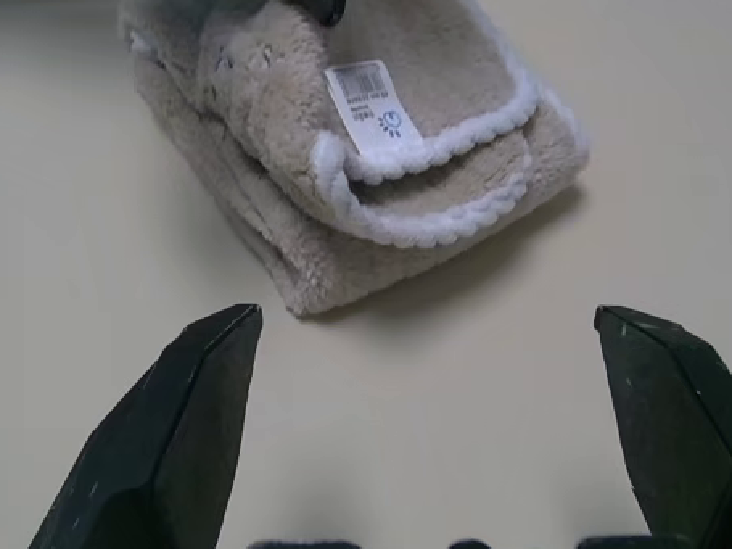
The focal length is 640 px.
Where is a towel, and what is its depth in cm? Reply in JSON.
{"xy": [312, 165], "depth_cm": 17.4}
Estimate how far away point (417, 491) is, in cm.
18.1
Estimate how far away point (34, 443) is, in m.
0.17
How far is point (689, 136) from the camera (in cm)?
31.4
